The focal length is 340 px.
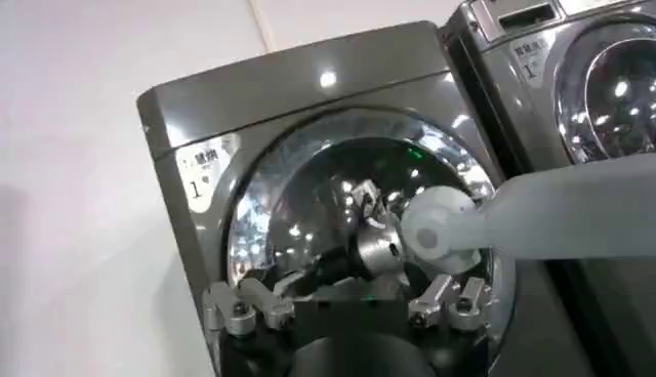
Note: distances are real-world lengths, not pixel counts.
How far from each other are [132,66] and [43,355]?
114.8 centimetres

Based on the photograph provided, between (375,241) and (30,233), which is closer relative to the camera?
(375,241)

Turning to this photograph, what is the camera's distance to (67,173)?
4.288 feet

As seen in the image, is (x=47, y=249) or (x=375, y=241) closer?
(x=375, y=241)

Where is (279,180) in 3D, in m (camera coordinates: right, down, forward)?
(-0.082, -0.014, 0.600)

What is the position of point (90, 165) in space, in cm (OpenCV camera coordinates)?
(-93.0, -9.3, 132.7)

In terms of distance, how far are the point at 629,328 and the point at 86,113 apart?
1823 millimetres

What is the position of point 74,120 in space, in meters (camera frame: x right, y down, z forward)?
(-1.018, -0.278, 1.358)

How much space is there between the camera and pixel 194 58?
149.3 cm

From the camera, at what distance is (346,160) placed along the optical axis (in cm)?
65.3

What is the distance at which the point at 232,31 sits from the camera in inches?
61.06

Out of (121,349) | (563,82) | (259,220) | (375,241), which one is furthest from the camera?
(121,349)

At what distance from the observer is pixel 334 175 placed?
653mm

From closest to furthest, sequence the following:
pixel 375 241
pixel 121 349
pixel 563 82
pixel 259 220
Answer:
1. pixel 375 241
2. pixel 259 220
3. pixel 563 82
4. pixel 121 349

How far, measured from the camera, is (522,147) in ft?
2.401

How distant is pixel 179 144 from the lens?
0.611 m

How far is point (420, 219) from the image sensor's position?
40.9cm

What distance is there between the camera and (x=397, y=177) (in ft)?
2.206

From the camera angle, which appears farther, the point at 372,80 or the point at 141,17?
the point at 141,17

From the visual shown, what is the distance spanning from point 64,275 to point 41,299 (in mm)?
101

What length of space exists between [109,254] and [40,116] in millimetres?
634

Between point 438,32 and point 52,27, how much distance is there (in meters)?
1.600

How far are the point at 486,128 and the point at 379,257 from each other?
531mm
